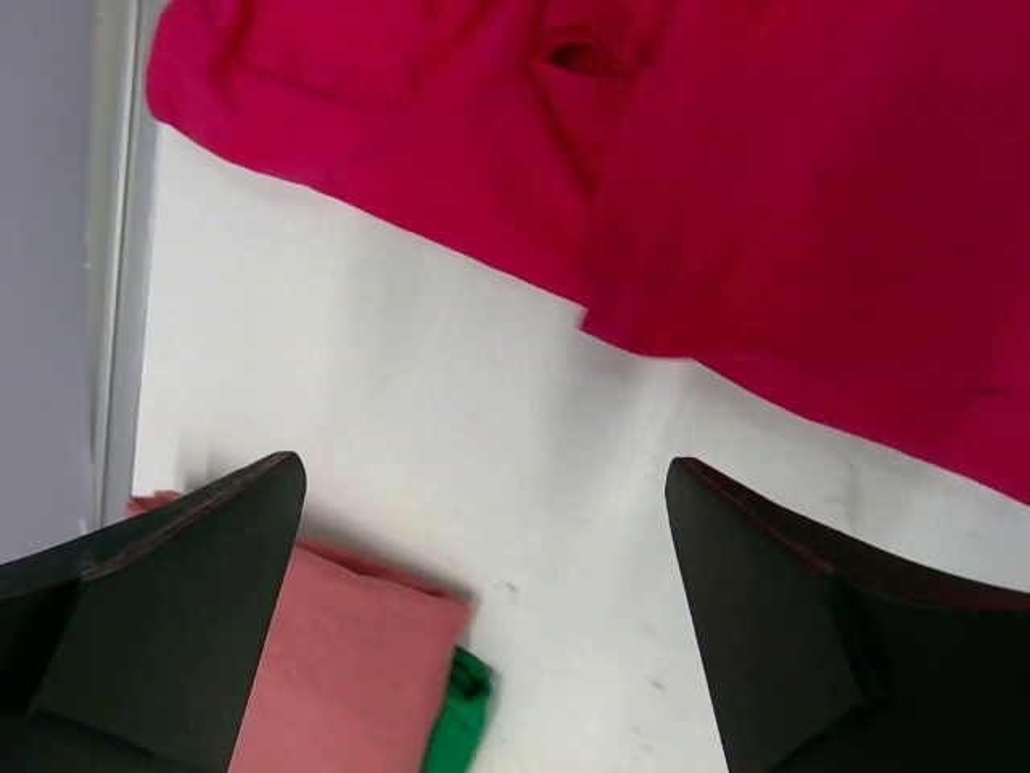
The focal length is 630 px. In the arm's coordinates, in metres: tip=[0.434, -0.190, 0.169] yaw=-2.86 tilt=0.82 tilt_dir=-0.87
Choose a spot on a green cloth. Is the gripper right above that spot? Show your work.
Green cloth: pixel (459, 725)
Where the gripper would land: (628, 389)
Error right in the picture ~ -0.083 m
Error up in the picture ~ -0.186 m
Picture right, in the arm's axes = (cos(yaw), sin(yaw)) = (cos(-2.86), sin(-2.86)) = (-0.961, -0.278)
Picture up, in the arm's axes = (-sin(yaw), cos(yaw)) = (0.278, -0.961)
Move = error right * picture right + error up * picture up = -0.083 * (-0.961, -0.278) + (-0.186) * (0.278, -0.961) = (0.028, 0.202) m
New position = tip + move = (0.434, -0.190) + (0.028, 0.202) = (0.462, 0.012) m
Distance to move = sqrt(0.028**2 + 0.202**2) = 0.204 m
Lined up (within 0.02 m)? 0.204 >= 0.02, so no
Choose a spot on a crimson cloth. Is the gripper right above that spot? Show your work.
Crimson cloth: pixel (774, 192)
Where the gripper would land: (628, 389)
Error right in the picture ~ 0.058 m
Error up in the picture ~ 0.077 m
Picture right, in the arm's axes = (cos(yaw), sin(yaw)) = (cos(-2.86), sin(-2.86)) = (-0.961, -0.278)
Picture up, in the arm's axes = (-sin(yaw), cos(yaw)) = (0.278, -0.961)
Move = error right * picture right + error up * picture up = 0.058 * (-0.961, -0.278) + 0.077 * (0.278, -0.961) = (-0.034, -0.090) m
New position = tip + move = (0.434, -0.190) + (-0.034, -0.090) = (0.400, -0.280) m
Distance to move = sqrt((-0.034)**2 + (-0.090)**2) = 0.096 m
Lined up (within 0.02 m)? 0.096 >= 0.02, so no
